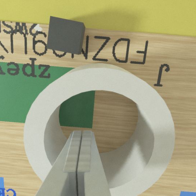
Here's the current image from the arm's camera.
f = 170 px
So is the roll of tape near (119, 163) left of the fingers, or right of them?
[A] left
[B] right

[B]

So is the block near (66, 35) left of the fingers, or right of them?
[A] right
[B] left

[B]

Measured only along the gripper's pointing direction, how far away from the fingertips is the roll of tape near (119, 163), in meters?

0.012 meters

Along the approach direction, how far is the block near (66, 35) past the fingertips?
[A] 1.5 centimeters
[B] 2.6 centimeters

[A]

